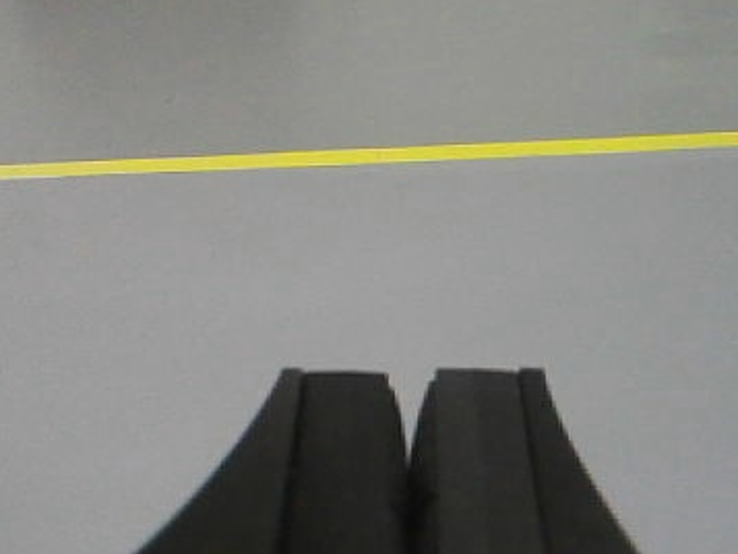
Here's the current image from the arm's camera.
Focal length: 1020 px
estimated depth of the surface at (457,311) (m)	1.52
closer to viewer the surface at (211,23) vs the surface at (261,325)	surface at (261,325)
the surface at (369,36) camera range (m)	2.34
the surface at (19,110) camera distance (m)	2.17
